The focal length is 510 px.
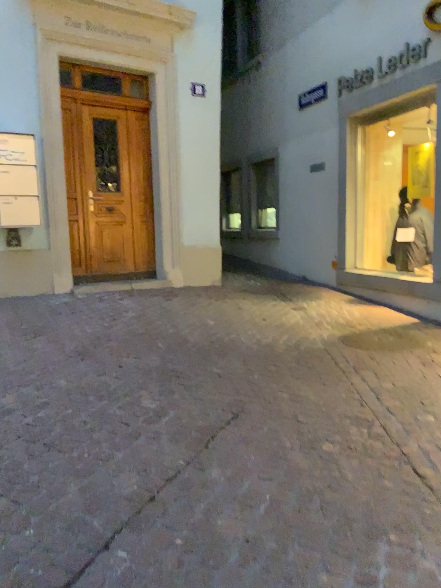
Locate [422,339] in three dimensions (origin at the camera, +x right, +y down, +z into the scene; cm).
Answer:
(176, 40, 447)

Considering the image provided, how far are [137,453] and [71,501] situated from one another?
45 cm

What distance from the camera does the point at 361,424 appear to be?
2890mm

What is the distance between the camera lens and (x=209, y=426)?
2.75 m

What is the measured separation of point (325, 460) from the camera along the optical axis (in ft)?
8.14

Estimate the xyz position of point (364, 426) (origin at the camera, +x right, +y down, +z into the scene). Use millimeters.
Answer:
(801, 739, 2860)

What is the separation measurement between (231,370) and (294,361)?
1.82ft

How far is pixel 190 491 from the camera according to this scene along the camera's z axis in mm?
2158

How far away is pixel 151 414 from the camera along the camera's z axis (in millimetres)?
2850

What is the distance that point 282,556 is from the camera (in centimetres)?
181

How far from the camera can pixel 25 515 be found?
1940 millimetres

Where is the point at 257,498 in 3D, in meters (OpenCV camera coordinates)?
(0.16, 0.85, 2.14)

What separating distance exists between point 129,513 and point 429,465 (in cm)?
145

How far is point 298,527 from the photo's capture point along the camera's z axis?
6.45 ft

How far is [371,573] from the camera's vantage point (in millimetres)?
1750

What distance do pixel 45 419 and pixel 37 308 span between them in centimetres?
238

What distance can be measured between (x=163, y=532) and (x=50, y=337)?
8.06ft

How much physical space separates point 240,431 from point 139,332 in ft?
5.94
